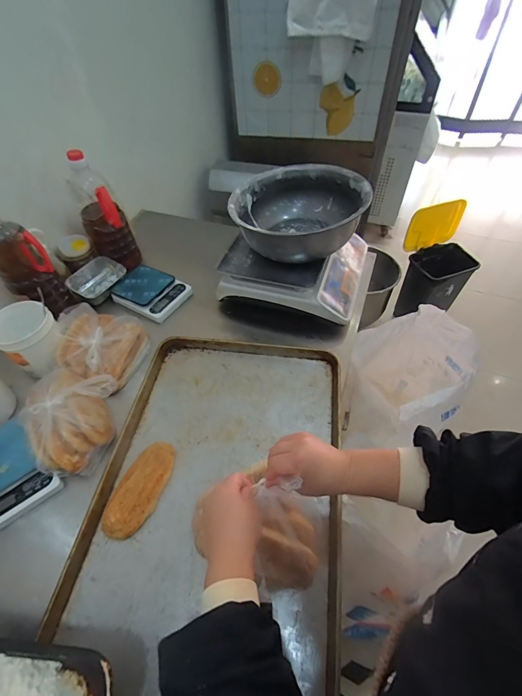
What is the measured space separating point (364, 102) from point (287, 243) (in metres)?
1.095

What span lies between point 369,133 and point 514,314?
1382 millimetres

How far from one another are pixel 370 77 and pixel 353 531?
156.1 cm

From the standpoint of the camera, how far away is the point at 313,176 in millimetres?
871

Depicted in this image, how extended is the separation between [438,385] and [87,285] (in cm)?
109.6

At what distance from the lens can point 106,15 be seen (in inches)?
47.95

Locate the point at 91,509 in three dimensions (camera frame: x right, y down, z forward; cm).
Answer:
(-28.3, 27.0, 55.4)

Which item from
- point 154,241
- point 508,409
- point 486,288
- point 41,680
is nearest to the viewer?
point 41,680

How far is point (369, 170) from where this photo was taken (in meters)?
1.648

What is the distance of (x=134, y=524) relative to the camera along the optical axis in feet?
1.789

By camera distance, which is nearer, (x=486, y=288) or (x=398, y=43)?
(x=398, y=43)

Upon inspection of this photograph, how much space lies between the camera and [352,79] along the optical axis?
1.287 meters

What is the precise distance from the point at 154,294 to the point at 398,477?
68.4cm

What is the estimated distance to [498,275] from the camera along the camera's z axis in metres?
2.169

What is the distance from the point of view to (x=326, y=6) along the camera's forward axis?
101.6 cm

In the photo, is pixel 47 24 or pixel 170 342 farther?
pixel 47 24

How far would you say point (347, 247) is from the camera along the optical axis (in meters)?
0.907

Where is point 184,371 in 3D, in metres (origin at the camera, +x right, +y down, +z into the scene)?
(-0.174, 0.054, 0.756)

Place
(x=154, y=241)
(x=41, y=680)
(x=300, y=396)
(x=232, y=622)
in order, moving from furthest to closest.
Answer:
(x=154, y=241)
(x=300, y=396)
(x=41, y=680)
(x=232, y=622)

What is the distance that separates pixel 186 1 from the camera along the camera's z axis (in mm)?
1131

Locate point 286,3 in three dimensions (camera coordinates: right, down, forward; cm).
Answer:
(7.8, -104.4, 100.6)

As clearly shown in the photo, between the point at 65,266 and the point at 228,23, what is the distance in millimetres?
1022

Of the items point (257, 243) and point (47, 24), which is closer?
point (257, 243)
